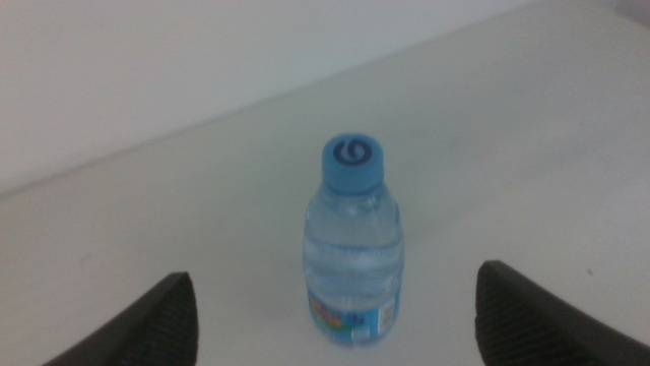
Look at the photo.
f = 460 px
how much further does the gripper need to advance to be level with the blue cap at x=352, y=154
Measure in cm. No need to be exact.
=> 12
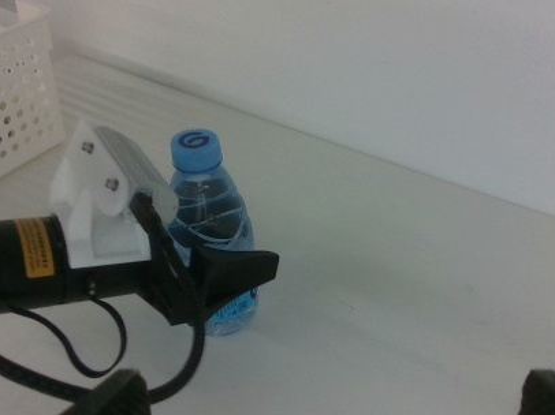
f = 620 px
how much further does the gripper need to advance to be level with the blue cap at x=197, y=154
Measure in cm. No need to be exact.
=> 28
